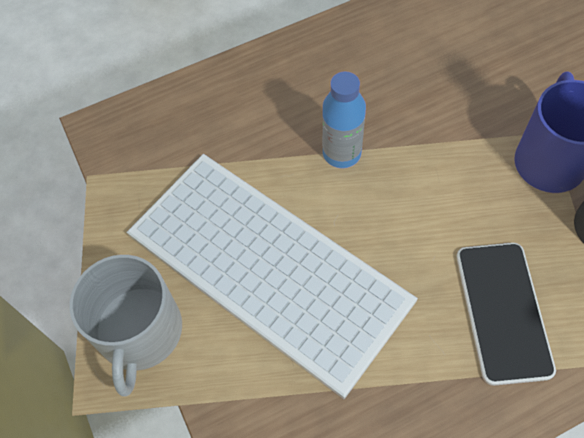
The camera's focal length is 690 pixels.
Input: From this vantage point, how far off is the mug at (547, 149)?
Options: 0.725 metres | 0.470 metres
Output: 0.725 metres
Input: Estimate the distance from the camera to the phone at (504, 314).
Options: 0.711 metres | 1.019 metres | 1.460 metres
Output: 0.711 metres
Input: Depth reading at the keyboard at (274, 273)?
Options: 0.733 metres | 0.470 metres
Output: 0.733 metres
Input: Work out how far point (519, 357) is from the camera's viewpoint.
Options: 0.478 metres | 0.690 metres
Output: 0.690 metres
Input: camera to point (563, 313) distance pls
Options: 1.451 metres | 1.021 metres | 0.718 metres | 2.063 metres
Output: 0.718 metres
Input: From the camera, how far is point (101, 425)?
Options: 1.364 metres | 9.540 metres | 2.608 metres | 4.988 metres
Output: 1.364 metres
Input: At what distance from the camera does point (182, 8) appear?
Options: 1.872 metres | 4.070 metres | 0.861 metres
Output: 1.872 metres
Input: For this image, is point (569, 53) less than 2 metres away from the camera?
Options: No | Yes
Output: Yes
